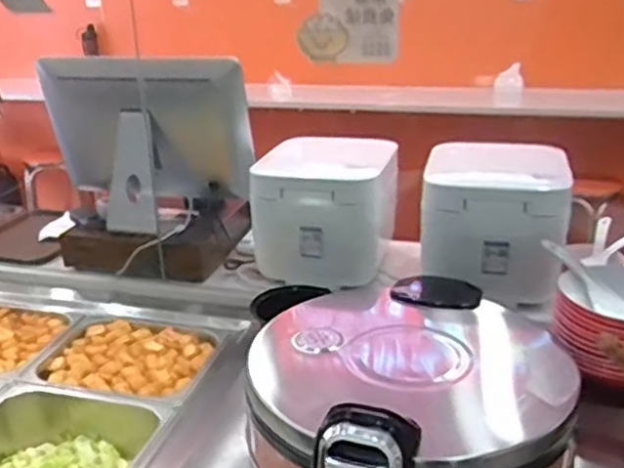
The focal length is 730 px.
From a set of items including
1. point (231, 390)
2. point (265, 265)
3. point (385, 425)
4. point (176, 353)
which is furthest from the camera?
point (265, 265)

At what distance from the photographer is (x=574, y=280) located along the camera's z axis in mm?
1247

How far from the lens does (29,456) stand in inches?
47.89

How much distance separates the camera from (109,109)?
158.3cm

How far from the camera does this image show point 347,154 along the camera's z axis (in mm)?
1656

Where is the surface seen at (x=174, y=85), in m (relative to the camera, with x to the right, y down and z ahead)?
(-0.297, -0.319, 1.575)

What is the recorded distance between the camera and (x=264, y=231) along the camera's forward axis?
1549 millimetres

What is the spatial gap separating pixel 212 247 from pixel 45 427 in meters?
0.554

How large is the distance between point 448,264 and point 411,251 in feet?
0.779

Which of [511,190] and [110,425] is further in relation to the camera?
[511,190]

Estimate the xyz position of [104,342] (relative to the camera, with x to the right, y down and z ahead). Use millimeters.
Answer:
(-412, 216, 1420)

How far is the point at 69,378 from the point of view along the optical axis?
4.274 feet

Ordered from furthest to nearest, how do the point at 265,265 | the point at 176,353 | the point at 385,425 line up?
the point at 265,265 → the point at 176,353 → the point at 385,425

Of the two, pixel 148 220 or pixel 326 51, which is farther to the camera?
pixel 148 220

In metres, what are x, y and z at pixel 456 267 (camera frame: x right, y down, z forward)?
(0.294, 0.069, 1.502)

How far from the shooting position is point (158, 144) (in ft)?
5.408

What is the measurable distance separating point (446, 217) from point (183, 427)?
25.69 inches

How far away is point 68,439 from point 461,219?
83.7cm

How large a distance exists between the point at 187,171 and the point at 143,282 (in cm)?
27.5

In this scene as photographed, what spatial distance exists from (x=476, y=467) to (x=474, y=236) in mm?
611

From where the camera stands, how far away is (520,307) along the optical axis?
4.707ft

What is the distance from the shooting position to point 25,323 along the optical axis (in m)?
1.514

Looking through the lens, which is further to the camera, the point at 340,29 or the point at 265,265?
the point at 265,265
